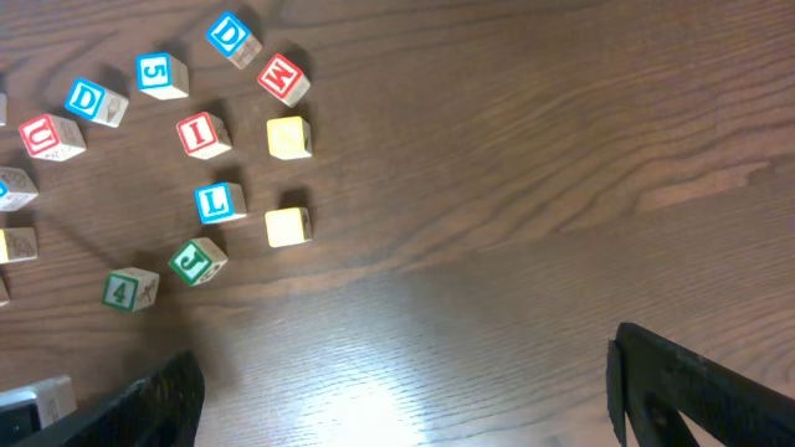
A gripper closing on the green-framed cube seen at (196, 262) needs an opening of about 0.038 m.
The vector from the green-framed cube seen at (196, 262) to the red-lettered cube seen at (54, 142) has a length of 0.167 m.
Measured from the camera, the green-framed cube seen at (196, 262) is 0.351 m away.
